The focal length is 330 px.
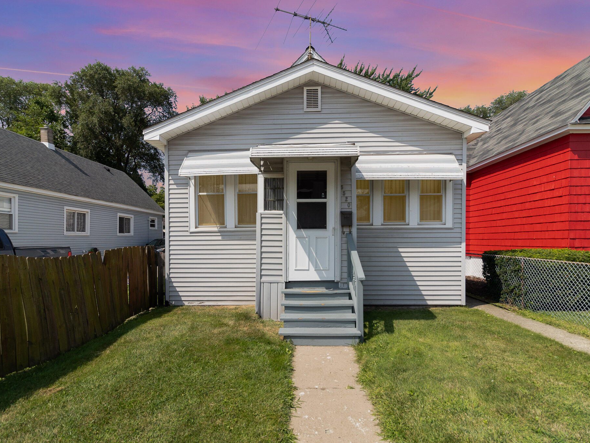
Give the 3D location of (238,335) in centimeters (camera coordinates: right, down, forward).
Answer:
(-88, 176, 504)

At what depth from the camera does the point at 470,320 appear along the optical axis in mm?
6028

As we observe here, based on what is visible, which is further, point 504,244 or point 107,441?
point 504,244

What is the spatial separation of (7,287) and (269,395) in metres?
3.10

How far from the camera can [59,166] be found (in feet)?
49.3

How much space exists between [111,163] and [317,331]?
32.8 metres

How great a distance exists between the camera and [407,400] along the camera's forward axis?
10.9 ft

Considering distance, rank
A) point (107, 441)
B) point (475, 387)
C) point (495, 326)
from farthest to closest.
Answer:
point (495, 326) > point (475, 387) > point (107, 441)

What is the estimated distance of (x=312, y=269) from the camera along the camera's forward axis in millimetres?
6147

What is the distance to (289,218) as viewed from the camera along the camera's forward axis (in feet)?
20.3

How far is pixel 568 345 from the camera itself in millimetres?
4818

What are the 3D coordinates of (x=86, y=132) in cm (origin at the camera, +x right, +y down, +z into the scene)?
(-1875, -796, 2882)

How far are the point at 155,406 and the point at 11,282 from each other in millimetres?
2217

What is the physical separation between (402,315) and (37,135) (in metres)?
32.0

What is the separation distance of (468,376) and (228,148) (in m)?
5.88

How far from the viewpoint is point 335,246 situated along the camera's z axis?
6161mm

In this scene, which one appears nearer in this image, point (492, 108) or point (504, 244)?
point (504, 244)

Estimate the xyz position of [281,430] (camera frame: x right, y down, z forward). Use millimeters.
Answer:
(-117, 1796, 2825)

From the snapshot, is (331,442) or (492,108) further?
(492,108)

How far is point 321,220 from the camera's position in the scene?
6236 mm

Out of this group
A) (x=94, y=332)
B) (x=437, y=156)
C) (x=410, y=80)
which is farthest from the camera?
(x=410, y=80)

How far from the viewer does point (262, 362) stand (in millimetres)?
4107

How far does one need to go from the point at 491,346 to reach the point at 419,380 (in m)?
1.74
